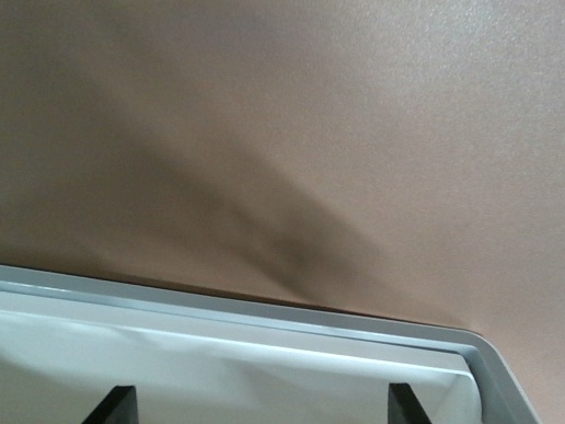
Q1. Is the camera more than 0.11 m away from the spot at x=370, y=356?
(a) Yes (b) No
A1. (a)

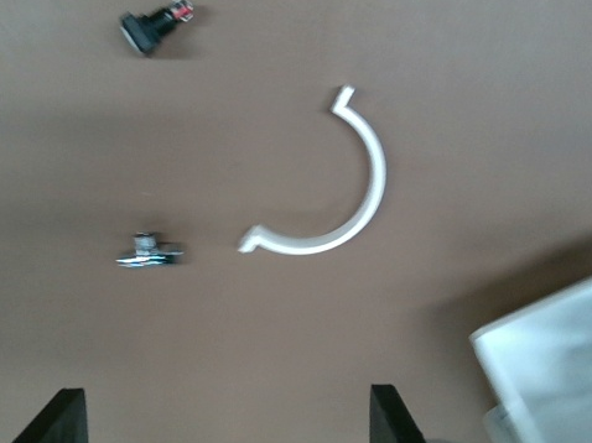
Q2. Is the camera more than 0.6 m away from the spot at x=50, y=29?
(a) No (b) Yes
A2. (a)

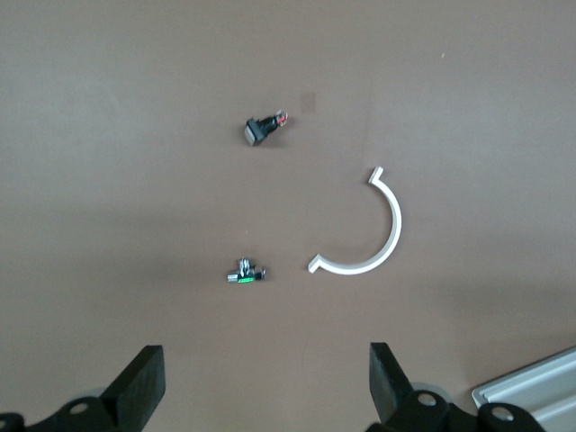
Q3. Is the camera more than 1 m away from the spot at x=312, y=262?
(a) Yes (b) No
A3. (b)

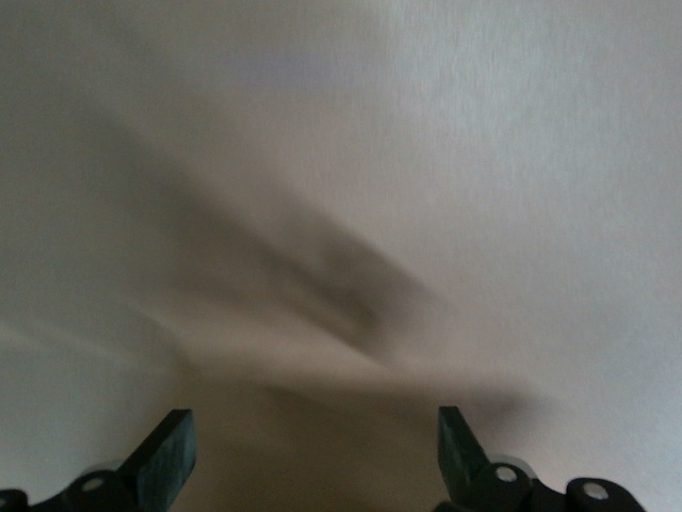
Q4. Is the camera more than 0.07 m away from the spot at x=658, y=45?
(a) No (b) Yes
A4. (b)

